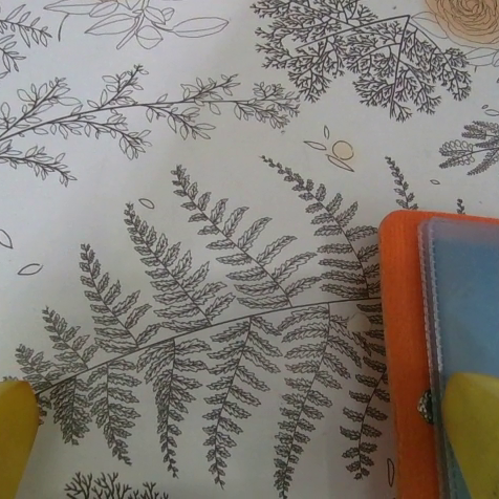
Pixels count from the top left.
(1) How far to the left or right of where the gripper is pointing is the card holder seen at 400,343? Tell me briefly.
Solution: Estimate: 4.0 cm to the right.
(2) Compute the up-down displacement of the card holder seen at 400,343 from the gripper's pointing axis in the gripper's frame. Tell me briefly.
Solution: 0.6 cm up in the tool frame.
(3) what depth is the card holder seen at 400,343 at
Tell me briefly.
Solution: About 10.1 cm from the camera.
